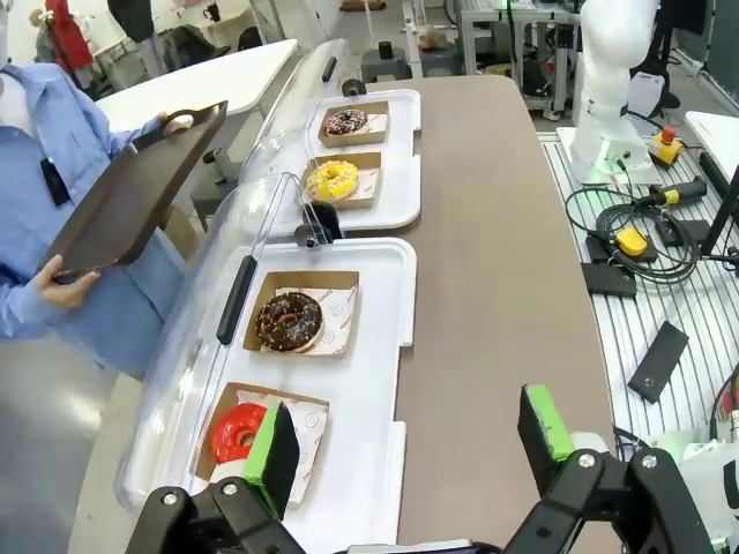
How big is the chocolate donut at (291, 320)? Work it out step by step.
Physical size ≈ 9.0 cm
Edge pixels: (256, 322), (321, 322)
Size in pixels = 321 − 256 = 65 px
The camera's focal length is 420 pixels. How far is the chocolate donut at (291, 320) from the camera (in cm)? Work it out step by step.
Depth = focal length × physical size ÷ size in pixels = 420 × 9.0 ÷ 65 = 58.2 cm
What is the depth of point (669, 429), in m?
0.506
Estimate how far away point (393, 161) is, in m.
0.768
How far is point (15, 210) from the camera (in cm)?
49.8
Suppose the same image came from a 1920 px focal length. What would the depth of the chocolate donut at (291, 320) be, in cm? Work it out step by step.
Depth = focal length × physical size ÷ size in pixels = 1920 × 9.0 ÷ 65 = 265.8 cm
